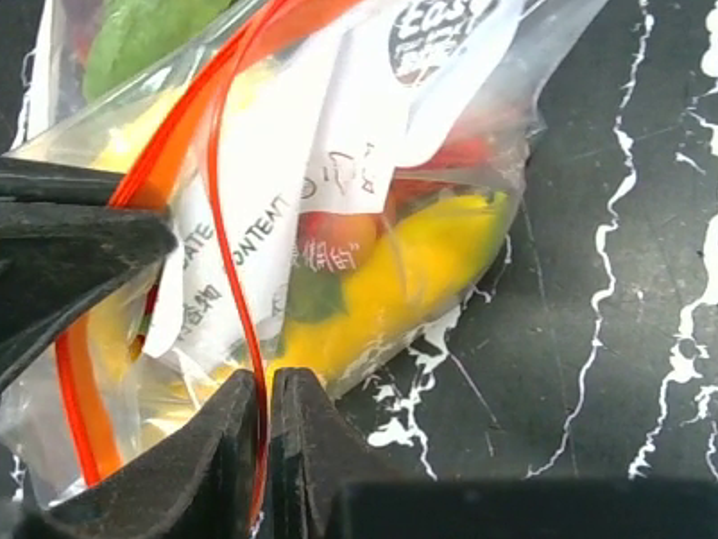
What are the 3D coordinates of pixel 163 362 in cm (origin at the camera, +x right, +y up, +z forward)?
(-4.8, -2.3, 17.0)

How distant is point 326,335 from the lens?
0.195m

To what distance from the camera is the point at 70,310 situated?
0.490ft

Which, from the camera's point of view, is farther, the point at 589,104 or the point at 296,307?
the point at 589,104

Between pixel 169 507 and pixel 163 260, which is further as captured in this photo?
pixel 163 260

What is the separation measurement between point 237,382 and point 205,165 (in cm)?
4.8

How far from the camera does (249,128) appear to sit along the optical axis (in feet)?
0.484

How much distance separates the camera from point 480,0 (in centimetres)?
14.5

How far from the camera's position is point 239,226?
15.4cm

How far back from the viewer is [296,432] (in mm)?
103

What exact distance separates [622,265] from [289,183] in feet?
0.513

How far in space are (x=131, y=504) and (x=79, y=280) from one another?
3.31 inches

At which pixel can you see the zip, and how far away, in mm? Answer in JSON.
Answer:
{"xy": [230, 253], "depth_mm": 156}

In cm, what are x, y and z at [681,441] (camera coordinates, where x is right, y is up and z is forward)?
(11.0, -5.9, 24.6)

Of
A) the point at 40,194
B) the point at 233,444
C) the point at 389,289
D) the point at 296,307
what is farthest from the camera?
the point at 389,289

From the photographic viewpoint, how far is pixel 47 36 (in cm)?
33.4

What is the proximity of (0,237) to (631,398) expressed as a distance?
0.697ft

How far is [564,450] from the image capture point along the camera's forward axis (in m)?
0.260
